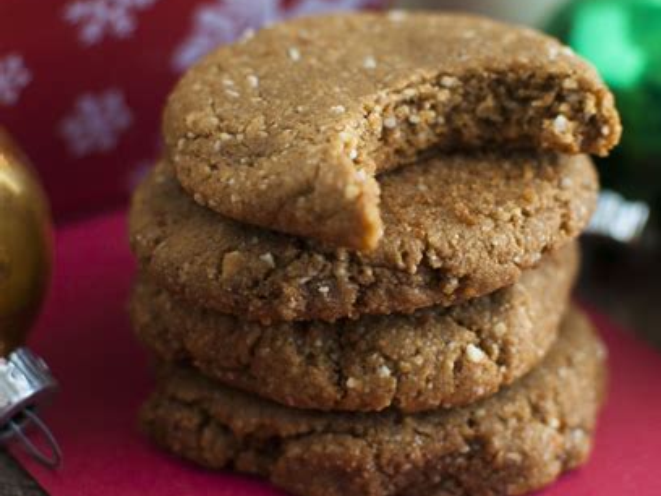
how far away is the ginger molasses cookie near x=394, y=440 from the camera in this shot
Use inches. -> Close to 12.9 inches.
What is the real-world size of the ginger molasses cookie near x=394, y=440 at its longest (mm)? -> It measures roughly 66 millimetres.
